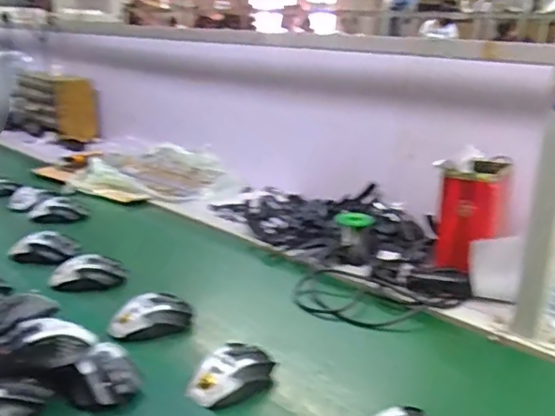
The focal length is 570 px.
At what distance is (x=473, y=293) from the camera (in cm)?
89.3

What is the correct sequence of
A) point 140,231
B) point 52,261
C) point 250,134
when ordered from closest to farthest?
point 52,261
point 140,231
point 250,134

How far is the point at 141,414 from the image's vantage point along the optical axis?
0.627m

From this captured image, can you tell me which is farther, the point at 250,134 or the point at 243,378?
the point at 250,134

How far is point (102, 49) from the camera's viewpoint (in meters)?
1.577

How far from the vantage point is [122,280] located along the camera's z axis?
37.32 inches

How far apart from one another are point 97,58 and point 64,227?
0.634m

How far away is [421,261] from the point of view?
40.20 inches

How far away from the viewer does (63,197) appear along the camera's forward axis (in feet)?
4.213

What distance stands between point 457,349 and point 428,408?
10.4 cm

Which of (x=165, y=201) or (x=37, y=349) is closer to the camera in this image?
(x=37, y=349)

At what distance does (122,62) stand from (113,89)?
14.3 cm

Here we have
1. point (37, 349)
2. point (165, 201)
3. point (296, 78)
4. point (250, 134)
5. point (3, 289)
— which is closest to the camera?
point (37, 349)

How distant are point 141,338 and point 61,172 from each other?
841mm

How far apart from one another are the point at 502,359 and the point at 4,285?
764mm

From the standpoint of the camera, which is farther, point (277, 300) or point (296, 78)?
point (296, 78)

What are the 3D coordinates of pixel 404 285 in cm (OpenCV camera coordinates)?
(20.3, 12.4, 90.3)

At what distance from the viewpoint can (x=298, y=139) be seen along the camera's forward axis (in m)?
1.673

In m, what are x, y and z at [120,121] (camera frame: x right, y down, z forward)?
(-0.515, -0.285, 1.891)

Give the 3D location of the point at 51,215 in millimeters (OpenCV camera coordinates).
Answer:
(-473, 17, 1211)

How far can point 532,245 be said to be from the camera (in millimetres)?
749

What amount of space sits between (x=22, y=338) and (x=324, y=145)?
3.643 ft

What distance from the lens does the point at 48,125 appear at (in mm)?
1880
